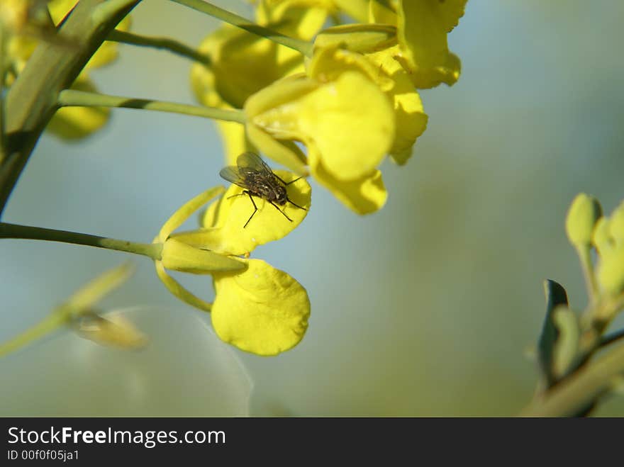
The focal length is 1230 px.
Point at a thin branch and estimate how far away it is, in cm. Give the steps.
Position in the image: (145, 105)
Opposite edges: (59, 96), (244, 116)
Span in the image = √((244 - 59)² + (116 - 96)²) = 186 px
Physical span ≈ 1.5 cm
Depth = focal length × physical span / span in the image = 1230 × 1.5 / 186 = 9.9 cm
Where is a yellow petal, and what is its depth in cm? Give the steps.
Position in the image: (327, 119)
Opposite edges: (249, 98), (393, 136)
Span in the image = √((393 - 249)² + (136 - 98)²) = 149 px
Physical span ≈ 1.1 cm
Depth = focal length × physical span / span in the image = 1230 × 1.1 / 149 = 9.1 cm
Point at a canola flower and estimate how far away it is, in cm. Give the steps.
Position in the image: (236, 280)
Opposite edges: (196, 196), (284, 349)
Span in the image = √((284 - 196)² + (349 - 196)²) = 177 px
Physical span ≈ 1.5 cm
Depth = focal length × physical span / span in the image = 1230 × 1.5 / 177 = 10.4 cm
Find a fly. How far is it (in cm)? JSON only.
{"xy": [258, 182], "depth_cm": 11.3}
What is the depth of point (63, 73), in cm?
10.0
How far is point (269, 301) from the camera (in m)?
0.11
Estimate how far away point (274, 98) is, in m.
0.10
